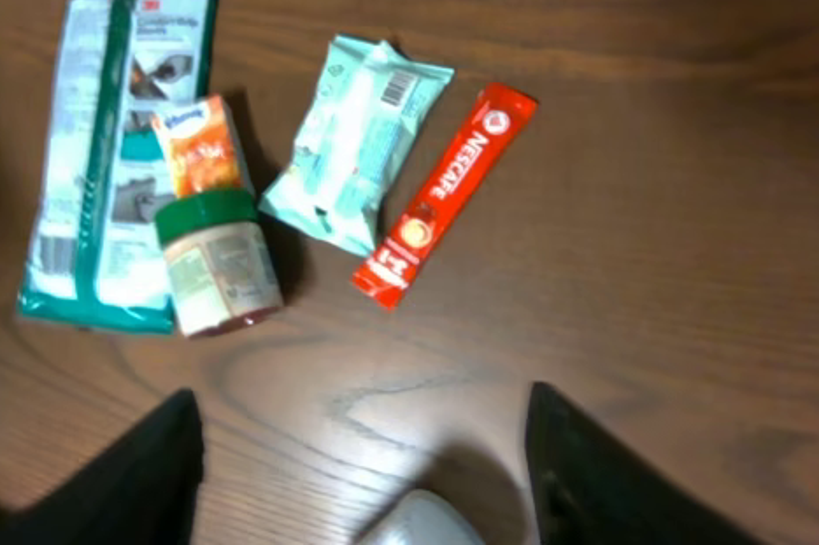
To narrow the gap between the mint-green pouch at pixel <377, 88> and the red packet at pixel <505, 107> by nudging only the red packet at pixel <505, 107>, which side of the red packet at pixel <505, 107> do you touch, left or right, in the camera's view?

Right

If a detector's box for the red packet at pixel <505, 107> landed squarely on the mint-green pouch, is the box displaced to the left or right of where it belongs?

Left

